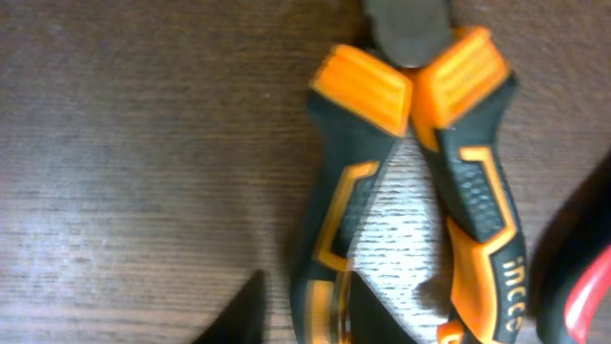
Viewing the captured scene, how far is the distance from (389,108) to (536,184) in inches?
2.52

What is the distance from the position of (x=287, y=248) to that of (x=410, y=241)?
1.58 inches

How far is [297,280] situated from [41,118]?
81 mm

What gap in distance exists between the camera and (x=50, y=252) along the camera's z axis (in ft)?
0.324

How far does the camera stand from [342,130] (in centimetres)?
6.6

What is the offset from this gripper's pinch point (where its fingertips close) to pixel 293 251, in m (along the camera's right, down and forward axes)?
(-0.003, -0.008, 0.006)

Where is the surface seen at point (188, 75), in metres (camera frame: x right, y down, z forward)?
(-0.029, -0.024, 0.079)

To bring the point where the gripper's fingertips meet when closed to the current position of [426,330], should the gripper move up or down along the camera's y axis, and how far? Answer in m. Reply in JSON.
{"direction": "down", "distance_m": 0.026}

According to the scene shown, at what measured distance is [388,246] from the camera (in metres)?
0.101

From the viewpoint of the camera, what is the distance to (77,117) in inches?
3.24

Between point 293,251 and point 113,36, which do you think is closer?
point 113,36

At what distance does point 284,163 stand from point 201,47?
0.121 feet

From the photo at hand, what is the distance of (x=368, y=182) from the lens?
0.229ft

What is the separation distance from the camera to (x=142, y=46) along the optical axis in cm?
7.6

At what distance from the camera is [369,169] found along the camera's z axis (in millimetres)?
68

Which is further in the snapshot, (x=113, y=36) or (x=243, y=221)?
(x=243, y=221)

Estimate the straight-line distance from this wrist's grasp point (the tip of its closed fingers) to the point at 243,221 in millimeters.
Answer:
26

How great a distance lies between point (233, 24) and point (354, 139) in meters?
0.040

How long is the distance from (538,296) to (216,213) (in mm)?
114

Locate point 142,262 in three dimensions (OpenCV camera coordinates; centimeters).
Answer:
(-5.3, 3.0, 10.2)

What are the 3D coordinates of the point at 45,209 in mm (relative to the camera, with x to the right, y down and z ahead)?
(-78, 12, 93)

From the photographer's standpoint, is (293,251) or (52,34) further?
(293,251)

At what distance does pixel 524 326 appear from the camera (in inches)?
4.60

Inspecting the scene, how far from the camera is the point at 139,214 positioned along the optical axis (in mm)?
94

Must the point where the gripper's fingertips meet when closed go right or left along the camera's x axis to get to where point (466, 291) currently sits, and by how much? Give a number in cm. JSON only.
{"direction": "right", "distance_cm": 5.0}
